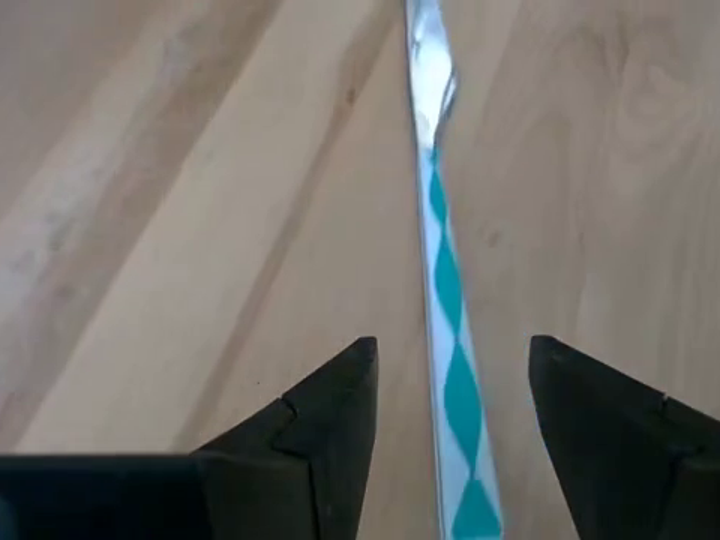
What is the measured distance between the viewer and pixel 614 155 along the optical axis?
167 millimetres

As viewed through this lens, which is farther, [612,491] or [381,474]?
[381,474]

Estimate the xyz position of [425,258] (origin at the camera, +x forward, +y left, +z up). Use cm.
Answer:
(15.4, -2.1, 0.4)

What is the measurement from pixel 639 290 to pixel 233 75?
0.543 feet

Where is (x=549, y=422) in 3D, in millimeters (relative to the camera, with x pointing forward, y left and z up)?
(90, -37, -30)

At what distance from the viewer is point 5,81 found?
196 millimetres

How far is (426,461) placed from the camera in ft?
0.431

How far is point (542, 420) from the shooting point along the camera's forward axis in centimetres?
9.5

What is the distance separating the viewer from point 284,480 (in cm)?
5.1

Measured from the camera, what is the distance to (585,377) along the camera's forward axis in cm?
7.8

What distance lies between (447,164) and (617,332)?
79mm

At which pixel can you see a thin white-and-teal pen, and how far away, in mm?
(438,257), 153 mm

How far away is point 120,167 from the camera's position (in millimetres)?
176

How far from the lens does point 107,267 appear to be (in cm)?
16.1

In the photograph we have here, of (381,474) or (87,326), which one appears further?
(87,326)

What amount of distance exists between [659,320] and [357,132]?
12.0 centimetres

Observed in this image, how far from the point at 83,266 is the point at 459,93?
0.143 metres

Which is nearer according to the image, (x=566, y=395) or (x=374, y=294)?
(x=566, y=395)
